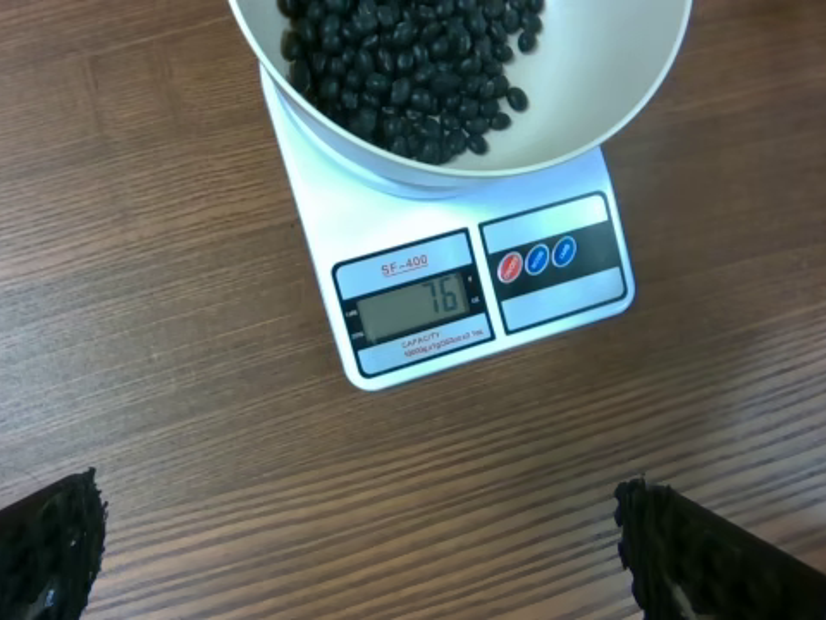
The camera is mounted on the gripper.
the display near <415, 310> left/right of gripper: right
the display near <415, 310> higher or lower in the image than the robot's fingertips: higher
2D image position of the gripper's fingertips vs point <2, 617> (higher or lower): higher
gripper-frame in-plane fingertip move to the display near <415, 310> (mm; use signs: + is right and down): (19, 43)
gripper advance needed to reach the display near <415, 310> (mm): 166
